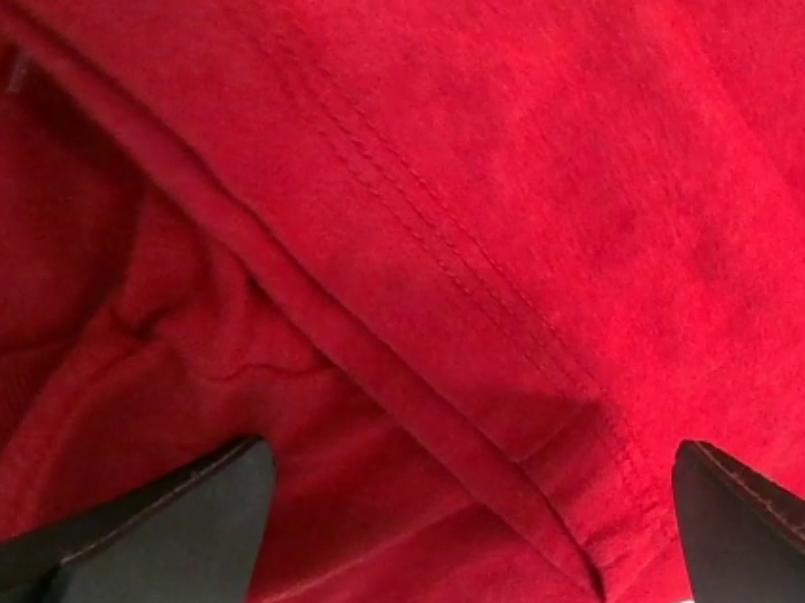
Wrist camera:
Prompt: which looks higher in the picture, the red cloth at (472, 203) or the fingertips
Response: the red cloth at (472, 203)

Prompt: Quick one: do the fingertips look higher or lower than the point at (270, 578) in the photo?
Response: higher

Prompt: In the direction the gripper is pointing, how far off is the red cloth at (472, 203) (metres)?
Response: 0.025

